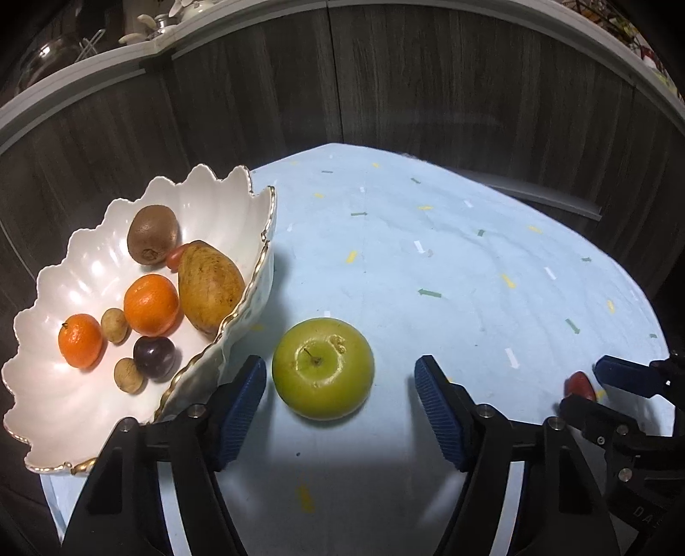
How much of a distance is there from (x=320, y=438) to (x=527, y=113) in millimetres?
521

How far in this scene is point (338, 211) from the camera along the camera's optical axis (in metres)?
0.25

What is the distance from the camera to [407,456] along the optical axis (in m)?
0.11

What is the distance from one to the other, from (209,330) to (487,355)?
159 millimetres

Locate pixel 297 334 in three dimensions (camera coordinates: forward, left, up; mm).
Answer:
(112, 18, -19)

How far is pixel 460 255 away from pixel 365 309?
91 mm

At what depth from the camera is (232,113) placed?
404 millimetres

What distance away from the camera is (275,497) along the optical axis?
0.316ft

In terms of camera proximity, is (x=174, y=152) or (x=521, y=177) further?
(x=174, y=152)

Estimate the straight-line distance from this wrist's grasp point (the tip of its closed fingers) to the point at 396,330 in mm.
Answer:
44

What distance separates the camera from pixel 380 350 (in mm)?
149

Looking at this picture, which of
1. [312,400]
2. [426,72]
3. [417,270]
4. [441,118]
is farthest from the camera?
[441,118]

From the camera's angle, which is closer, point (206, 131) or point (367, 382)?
point (367, 382)

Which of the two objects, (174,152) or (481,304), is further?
(174,152)

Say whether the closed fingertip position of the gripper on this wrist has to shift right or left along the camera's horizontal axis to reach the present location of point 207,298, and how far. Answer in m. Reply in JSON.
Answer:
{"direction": "left", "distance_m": 0.068}

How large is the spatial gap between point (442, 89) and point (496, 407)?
0.44 meters

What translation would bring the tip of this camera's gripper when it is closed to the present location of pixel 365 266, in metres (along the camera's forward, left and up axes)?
(0.065, -0.020, 0.053)

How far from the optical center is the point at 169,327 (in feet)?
0.51

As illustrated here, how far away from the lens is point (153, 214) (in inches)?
7.58

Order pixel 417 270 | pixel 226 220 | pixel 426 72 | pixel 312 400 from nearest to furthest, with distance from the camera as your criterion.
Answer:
pixel 312 400 → pixel 417 270 → pixel 226 220 → pixel 426 72

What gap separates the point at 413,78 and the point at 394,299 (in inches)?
14.84

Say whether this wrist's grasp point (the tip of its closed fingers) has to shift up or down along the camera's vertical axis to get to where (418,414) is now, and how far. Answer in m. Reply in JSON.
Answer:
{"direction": "down", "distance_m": 0.028}

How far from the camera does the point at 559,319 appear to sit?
5.48 inches

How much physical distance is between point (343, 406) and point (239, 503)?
78 millimetres

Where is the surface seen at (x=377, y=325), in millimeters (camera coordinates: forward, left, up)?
(160, -23, -21)

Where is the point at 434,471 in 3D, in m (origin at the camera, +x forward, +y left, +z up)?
(0.098, -0.046, -0.087)

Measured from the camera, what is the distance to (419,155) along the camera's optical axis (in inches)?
16.09
